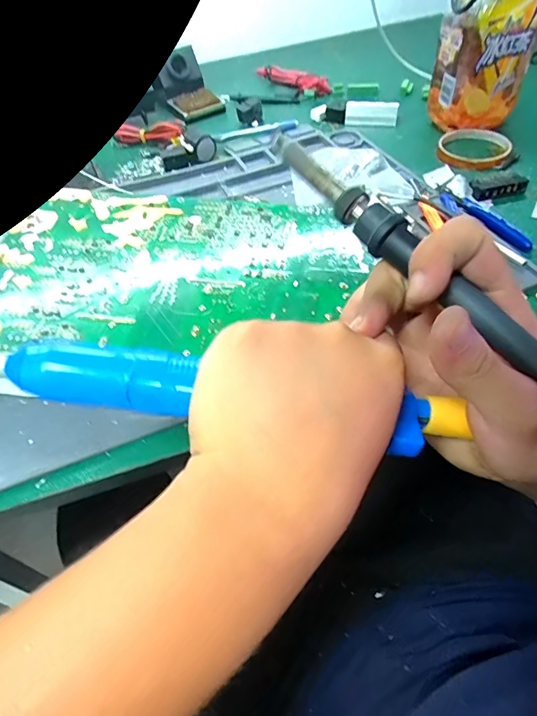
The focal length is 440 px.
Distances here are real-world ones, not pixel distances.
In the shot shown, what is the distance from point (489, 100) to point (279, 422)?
0.57 metres

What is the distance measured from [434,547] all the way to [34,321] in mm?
403

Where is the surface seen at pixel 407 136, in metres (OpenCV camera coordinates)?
(0.188, -0.298, 0.587)

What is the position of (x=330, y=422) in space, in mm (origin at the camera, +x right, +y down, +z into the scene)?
(22, 23, 157)

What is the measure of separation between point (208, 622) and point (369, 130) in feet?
2.13

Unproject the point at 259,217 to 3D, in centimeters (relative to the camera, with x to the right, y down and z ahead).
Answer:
(-0.8, -13.1, 40.5)

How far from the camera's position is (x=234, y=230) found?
0.40 m

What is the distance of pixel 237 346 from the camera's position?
167mm

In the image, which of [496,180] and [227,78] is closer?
[496,180]

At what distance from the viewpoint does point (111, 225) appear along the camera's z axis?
40.3cm

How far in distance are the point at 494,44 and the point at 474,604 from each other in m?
0.58

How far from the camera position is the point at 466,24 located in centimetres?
48.5

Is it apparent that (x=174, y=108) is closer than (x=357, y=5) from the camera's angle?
No

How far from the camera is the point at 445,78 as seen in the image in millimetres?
540

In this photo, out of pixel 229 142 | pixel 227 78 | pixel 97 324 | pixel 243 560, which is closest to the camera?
pixel 243 560

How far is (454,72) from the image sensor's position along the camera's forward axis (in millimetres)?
524

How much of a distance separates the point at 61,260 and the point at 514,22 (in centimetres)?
54.5

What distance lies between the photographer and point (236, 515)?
14.2 centimetres

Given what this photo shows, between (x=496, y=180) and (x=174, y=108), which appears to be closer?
(x=496, y=180)

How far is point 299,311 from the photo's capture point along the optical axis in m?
0.34

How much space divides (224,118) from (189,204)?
0.34 metres

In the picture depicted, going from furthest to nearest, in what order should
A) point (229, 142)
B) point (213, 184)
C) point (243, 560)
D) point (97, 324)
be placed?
point (229, 142)
point (213, 184)
point (97, 324)
point (243, 560)

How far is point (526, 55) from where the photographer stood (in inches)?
20.00
